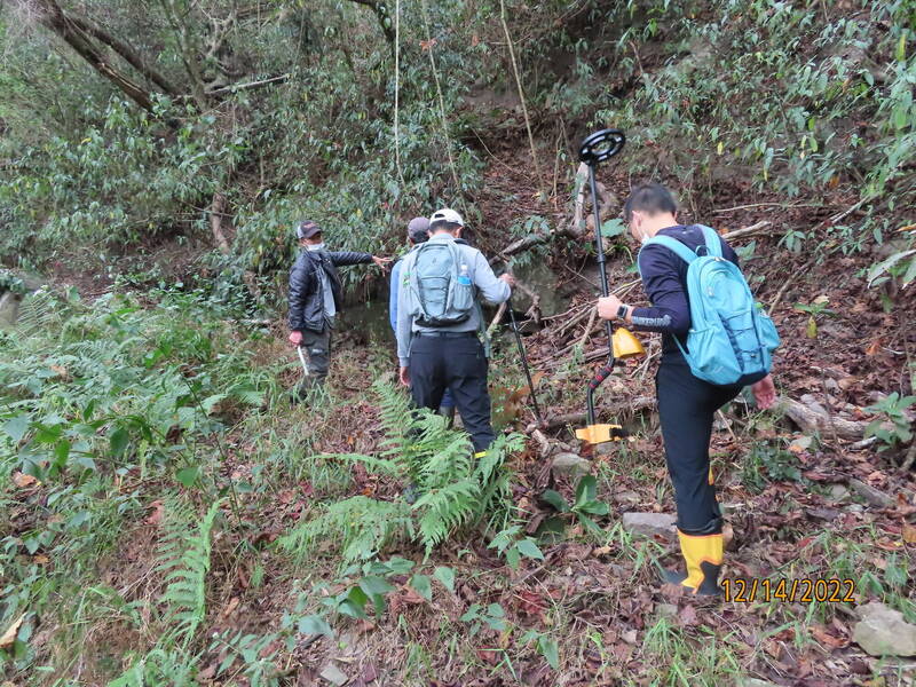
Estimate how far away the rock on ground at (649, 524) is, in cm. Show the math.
Edge pixels: (621, 519), (676, 527)
Physical size ≈ 35.7 cm
Size in pixels = sqrt((676 - 621)^2 + (527 - 519)^2) = 56 px
Focal length ≈ 520 px
Depth = focal length * physical size / size in pixels = 520 * 35.7 / 56 = 331.5 cm
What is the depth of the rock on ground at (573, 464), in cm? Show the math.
Edge pixels: (551, 462), (591, 467)
Physical size ≈ 30.7 cm
Size in pixels = sqrt((591 - 551)^2 + (467 - 462)^2) = 40 px
Depth = focal length * physical size / size in pixels = 520 * 30.7 / 40 = 399.1 cm
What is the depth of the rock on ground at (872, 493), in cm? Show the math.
Edge pixels: (848, 483), (894, 506)
Physical size ≈ 33.0 cm
Size in pixels = sqrt((894 - 848)^2 + (506 - 483)^2) = 51 px
Depth = focal length * physical size / size in pixels = 520 * 33.0 / 51 = 336.5 cm
